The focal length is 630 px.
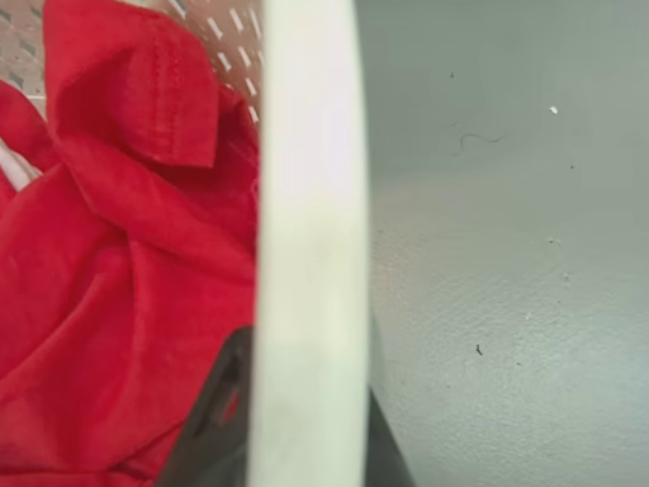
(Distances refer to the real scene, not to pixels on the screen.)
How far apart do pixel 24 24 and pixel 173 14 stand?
2.03 inches

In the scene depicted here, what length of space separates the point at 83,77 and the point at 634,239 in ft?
0.568

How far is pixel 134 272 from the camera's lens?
18.2 centimetres

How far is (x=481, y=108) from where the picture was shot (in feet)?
0.726

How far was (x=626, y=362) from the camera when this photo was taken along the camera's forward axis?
0.655 feet

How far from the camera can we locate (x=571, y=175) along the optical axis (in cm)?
21.4

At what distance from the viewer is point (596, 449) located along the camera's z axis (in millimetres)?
195

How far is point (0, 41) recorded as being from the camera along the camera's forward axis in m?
0.198

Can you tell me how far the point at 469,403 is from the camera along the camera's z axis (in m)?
0.204

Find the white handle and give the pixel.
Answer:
(308, 140)

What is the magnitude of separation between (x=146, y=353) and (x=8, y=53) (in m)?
0.106

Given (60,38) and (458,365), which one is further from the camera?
(458,365)

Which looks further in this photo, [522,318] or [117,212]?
[522,318]

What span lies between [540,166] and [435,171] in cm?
3.5

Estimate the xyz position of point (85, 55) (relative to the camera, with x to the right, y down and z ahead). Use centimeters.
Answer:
(-5.9, -4.6, 15.9)

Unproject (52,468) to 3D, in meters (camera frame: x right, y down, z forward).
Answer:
(-0.075, 0.062, 0.164)

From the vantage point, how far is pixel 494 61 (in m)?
0.223
